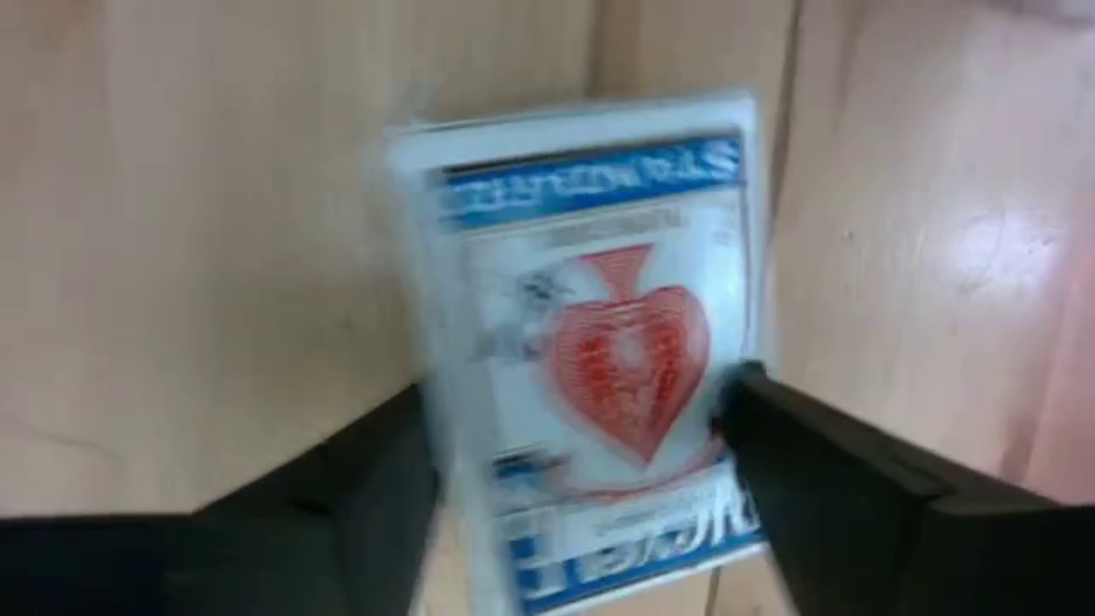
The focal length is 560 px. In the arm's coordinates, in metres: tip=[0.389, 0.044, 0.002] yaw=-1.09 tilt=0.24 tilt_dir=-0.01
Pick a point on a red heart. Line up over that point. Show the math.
Red heart: pixel (627, 356)
Spot straight below the gripper: (598, 396)
Error right in the image ≈ 0.002 m
Error up in the image ≈ 0.011 m
Image right, in the arm's axes = (cos(yaw), sin(yaw)) = (cos(-1.09), sin(-1.09)) = (0.462, -0.887)
Image up, in the arm's axes = (-sin(yaw), cos(yaw)) = (0.887, 0.462)
Move = error right × image right + error up × image up = 0.002 × (0.462, -0.887) + 0.011 × (0.887, 0.462) = (0.011, 0.003) m
Target = tip + move = (0.389, 0.044) + (0.011, 0.003) = (0.400, 0.047) m
Distance to move = √(0.011² + 0.003²) = 0.011 m
Lined up already (within 0.02 m)? 0.011 < 0.02, so yes
